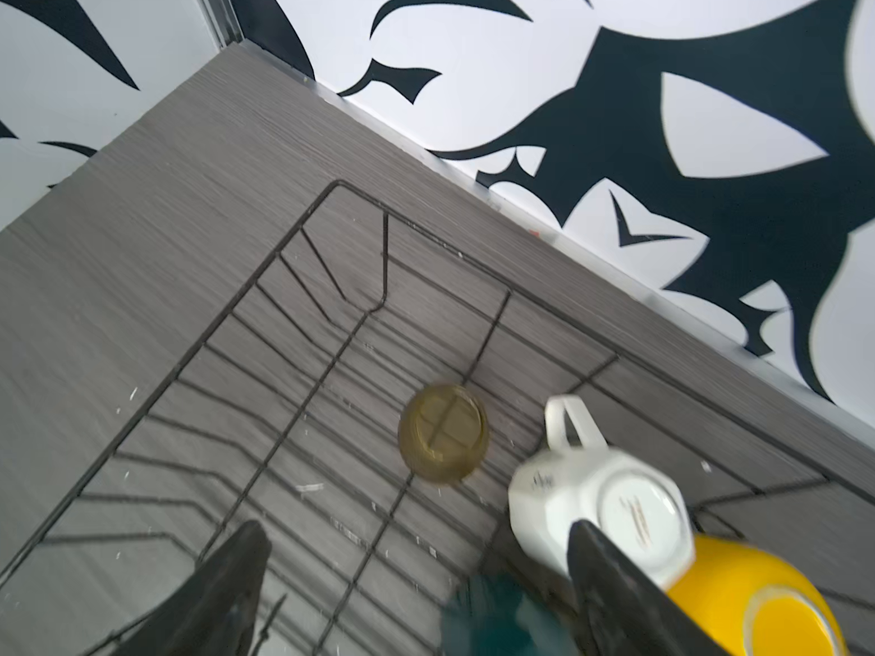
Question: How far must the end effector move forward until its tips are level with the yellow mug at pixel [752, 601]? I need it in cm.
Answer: 5.2

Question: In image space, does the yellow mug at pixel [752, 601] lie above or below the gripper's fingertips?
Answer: below

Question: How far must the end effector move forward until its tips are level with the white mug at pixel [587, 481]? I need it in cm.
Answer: 8.5

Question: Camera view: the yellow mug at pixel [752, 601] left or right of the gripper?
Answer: right

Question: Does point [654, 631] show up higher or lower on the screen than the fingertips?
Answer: lower

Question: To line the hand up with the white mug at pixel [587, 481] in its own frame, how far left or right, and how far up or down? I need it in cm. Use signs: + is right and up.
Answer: 9.4, -7.8

